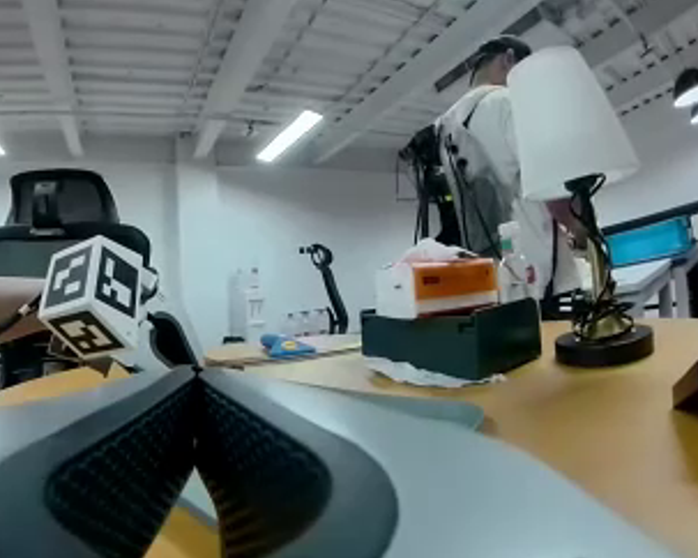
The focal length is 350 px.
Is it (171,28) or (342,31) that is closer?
(171,28)

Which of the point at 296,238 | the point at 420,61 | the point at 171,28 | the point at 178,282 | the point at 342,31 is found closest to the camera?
the point at 171,28

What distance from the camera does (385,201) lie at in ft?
16.984

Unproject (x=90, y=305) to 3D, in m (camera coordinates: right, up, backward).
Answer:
(-0.182, -0.028, -0.210)

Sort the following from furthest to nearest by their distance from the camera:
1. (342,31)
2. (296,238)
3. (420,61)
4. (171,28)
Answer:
(296,238) → (420,61) → (342,31) → (171,28)

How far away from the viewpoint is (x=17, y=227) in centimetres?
62.3

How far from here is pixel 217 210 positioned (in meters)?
4.007

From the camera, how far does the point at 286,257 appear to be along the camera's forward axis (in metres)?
4.402

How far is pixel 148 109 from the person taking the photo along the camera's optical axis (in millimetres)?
3060

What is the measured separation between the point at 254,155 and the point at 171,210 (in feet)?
4.443

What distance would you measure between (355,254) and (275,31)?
314.5cm

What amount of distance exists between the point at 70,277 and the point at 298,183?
4587 mm

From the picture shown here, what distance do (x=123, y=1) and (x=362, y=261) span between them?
405.3cm

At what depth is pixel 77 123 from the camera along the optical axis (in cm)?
263.2

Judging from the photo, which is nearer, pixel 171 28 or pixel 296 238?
pixel 171 28

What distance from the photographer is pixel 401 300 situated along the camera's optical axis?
0.512 metres

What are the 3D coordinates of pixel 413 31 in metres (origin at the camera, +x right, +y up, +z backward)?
(0.755, 2.163, -2.853)

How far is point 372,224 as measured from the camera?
502.6 cm

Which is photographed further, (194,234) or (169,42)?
(194,234)

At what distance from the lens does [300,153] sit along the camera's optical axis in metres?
4.640

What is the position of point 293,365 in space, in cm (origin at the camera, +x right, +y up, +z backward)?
(-9.0, -15.2, -62.2)

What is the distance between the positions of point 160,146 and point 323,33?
247.7 centimetres

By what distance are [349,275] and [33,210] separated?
4.202 m
